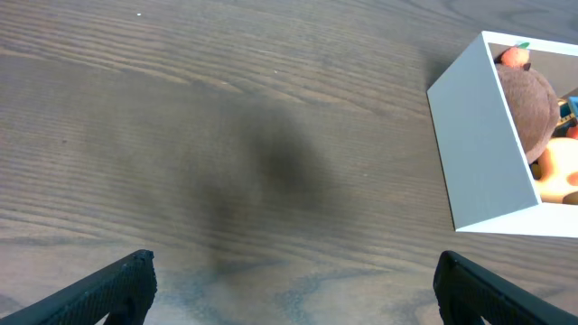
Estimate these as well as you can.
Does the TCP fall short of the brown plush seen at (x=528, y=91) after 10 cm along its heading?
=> yes
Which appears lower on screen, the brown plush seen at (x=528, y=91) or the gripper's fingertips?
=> the gripper's fingertips
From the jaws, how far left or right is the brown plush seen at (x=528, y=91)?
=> right: 22.8 cm
